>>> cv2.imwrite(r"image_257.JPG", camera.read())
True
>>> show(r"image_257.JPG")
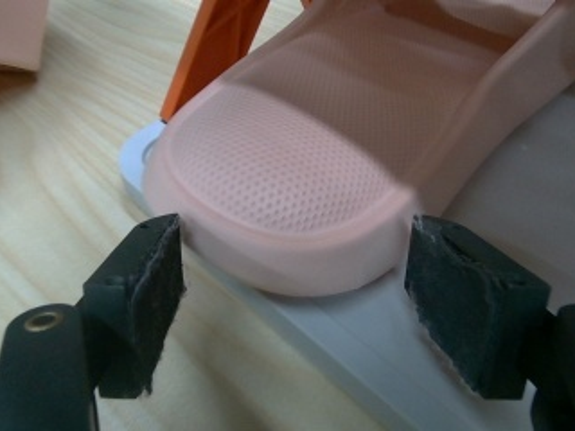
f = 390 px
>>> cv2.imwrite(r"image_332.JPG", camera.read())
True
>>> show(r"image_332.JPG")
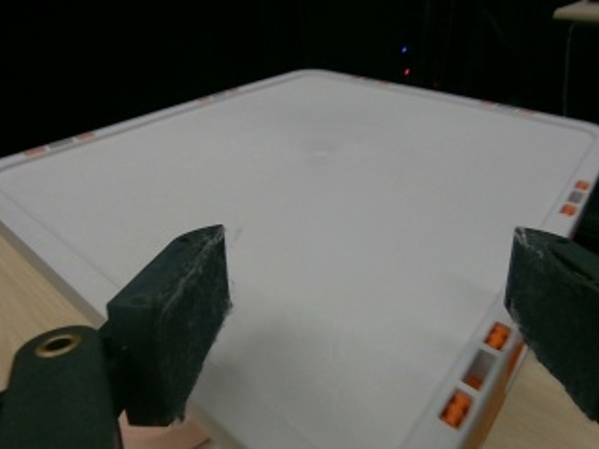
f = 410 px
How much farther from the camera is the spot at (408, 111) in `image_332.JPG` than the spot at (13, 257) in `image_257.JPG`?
13.4 cm

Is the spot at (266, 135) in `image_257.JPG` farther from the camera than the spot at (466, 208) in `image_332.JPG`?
No

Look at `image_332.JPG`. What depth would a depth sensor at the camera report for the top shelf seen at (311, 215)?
16.5 cm

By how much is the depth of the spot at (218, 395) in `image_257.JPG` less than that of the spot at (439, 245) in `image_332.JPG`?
3.6 cm

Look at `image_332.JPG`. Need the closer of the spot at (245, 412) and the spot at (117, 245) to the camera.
The spot at (245, 412)

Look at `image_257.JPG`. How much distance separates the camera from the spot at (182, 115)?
12.7 cm

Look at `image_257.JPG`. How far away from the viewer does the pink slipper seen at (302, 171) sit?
11.0 cm

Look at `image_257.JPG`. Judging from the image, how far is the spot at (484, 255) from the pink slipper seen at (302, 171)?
5.1 cm

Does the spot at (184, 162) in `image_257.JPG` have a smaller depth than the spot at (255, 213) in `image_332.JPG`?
Yes

